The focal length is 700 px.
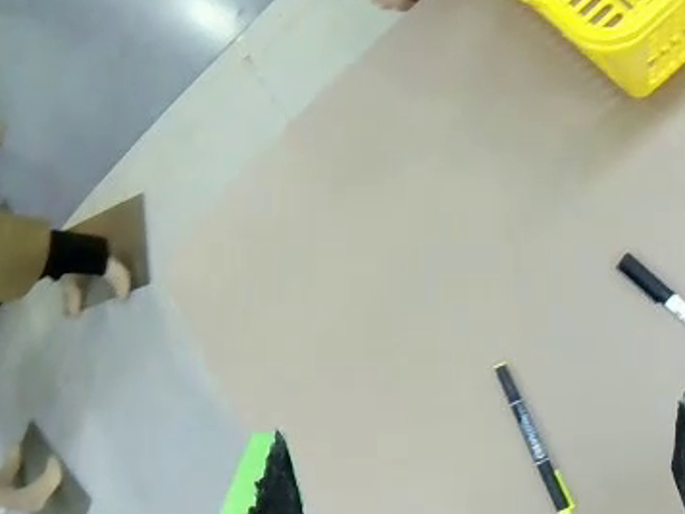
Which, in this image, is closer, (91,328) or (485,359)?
(485,359)

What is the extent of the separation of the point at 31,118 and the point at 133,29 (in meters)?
0.574

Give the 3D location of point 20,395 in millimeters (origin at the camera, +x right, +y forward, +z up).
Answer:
(-1110, 2190, -477)

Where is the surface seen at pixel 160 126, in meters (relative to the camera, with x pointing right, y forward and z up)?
(-0.567, 2.081, 0.394)

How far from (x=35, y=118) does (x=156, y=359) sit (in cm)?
119.7

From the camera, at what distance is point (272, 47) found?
192.4 cm

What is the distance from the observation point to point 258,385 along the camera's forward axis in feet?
2.189

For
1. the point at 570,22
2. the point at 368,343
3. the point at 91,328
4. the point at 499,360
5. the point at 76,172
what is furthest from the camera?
the point at 76,172

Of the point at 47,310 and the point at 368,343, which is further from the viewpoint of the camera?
the point at 47,310

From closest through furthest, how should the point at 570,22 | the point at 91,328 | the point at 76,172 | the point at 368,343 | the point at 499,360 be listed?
the point at 570,22 → the point at 499,360 → the point at 368,343 → the point at 91,328 → the point at 76,172

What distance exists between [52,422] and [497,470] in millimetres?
1905

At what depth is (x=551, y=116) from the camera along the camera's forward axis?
570mm

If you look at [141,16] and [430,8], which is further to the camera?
[141,16]

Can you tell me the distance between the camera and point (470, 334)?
0.574 metres

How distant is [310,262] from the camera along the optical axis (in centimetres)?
66.2

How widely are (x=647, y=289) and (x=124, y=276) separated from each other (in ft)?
5.628

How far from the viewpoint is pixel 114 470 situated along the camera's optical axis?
191.7 cm

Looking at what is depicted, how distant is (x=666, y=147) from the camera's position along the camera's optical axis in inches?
20.36

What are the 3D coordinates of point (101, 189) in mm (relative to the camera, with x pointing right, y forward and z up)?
(-789, 2173, 209)

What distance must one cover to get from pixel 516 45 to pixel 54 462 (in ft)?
6.510

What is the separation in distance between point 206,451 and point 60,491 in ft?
2.121

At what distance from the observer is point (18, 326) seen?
224.8 centimetres

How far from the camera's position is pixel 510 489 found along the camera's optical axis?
53.4cm
